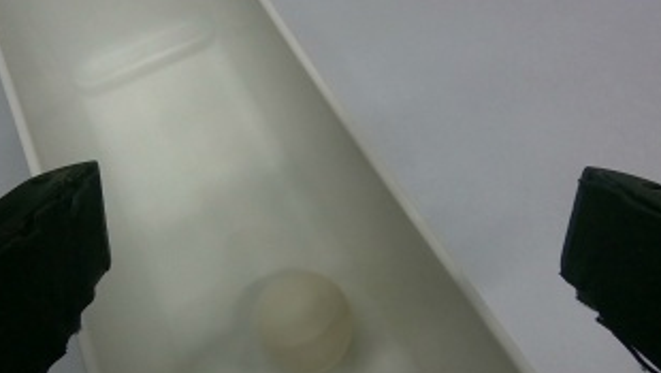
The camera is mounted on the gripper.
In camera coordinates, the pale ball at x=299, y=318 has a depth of 0.209 m.
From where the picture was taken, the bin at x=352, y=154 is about 0.149 m away.
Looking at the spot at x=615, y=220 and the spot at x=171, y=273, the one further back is the spot at x=171, y=273.
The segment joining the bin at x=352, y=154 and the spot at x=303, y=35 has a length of 0.152 m.
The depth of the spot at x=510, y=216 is 0.234 m.
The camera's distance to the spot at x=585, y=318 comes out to 0.217 m.
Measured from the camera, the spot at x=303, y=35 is 0.275 m away.
